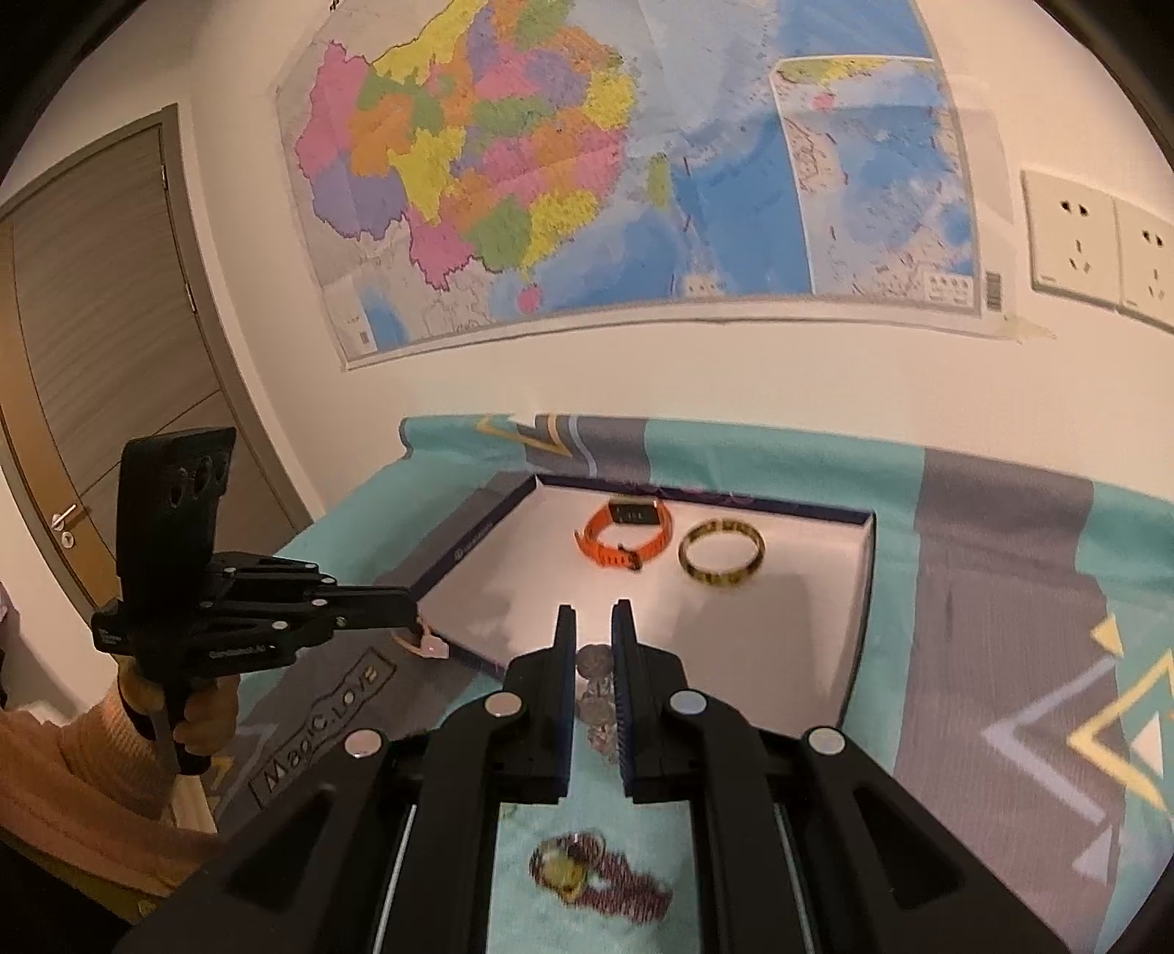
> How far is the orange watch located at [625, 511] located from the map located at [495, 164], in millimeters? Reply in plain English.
As the crow flies, the orange watch located at [625, 511] to the map located at [495, 164] is 366 mm.
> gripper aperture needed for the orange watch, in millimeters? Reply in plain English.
To fit around the orange watch, the fingers should spread 69 mm.
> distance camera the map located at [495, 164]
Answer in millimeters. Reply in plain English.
The distance between the lens and the map located at [495, 164] is 344 mm.
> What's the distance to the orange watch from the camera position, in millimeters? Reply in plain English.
Seen from the camera, the orange watch lies at a depth of 359 mm.
